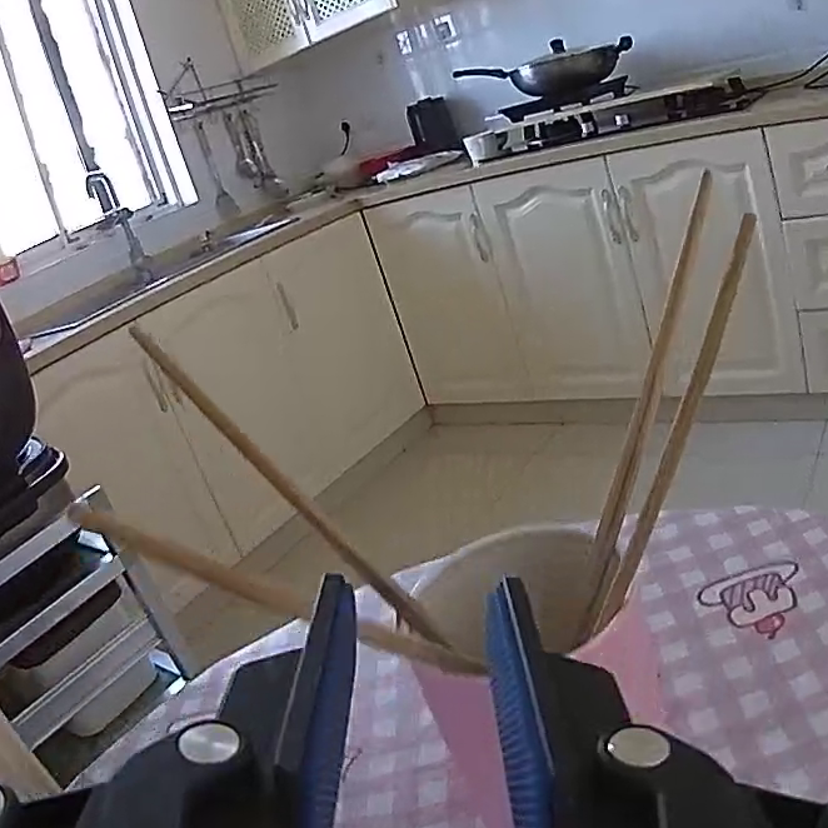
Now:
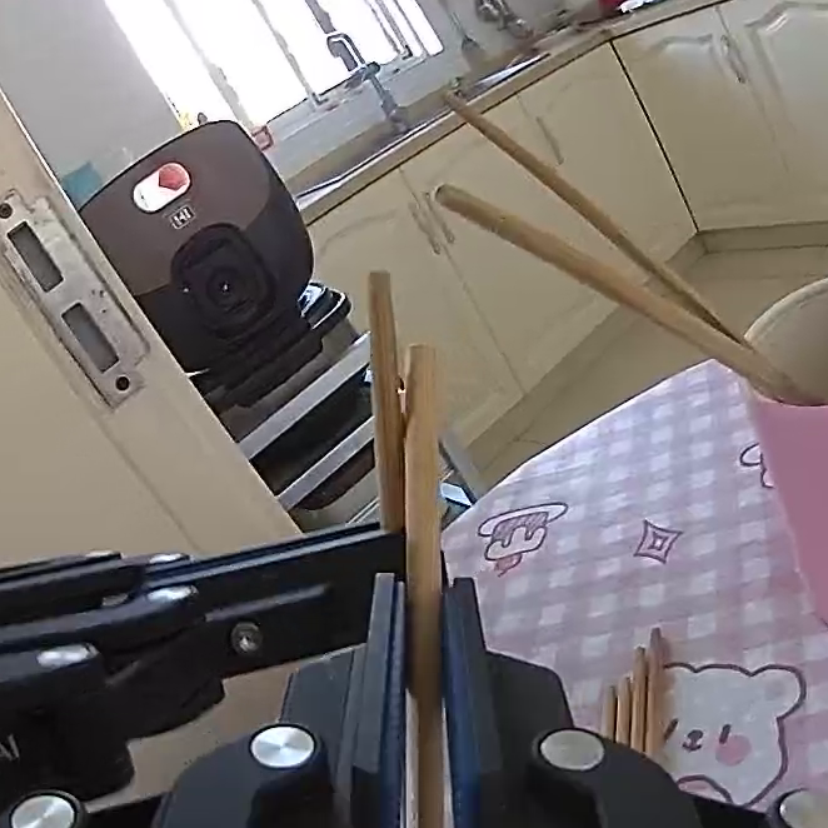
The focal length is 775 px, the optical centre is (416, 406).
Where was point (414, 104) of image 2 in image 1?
[160, 254]
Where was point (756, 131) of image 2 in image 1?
[493, 310]
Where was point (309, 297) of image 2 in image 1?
[29, 452]
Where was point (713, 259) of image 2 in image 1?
[440, 431]
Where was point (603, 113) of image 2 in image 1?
[343, 282]
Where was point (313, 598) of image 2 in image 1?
moved
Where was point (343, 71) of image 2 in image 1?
[97, 213]
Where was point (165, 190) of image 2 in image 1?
out of view
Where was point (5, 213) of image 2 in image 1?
out of view
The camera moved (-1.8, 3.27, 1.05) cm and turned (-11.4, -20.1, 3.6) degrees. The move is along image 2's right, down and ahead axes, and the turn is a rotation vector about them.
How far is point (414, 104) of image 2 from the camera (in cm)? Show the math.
Match in image 1: (160, 254)
Lens distortion: too large to triangulate
Depth ≈ 230.4 cm
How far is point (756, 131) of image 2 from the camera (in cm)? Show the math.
Match in image 1: (493, 310)
Lens distortion: too large to triangulate
Depth ≈ 186.6 cm
